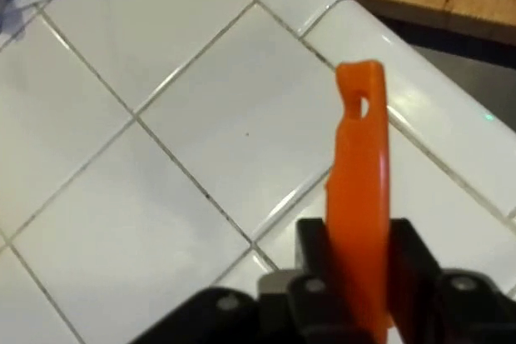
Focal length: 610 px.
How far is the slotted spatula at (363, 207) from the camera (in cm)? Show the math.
Actual size: about 1.6 cm
Edges: (326, 208), (388, 207)
Size in the image = sqrt((388 - 326)^2 + (208 - 207)^2) = 62 px
Depth = focal length * actual size / size in the image = 610 * 1.6 / 62 = 15.7 cm
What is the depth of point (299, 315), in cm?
11.7
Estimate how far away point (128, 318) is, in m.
0.356
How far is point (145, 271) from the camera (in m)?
0.360
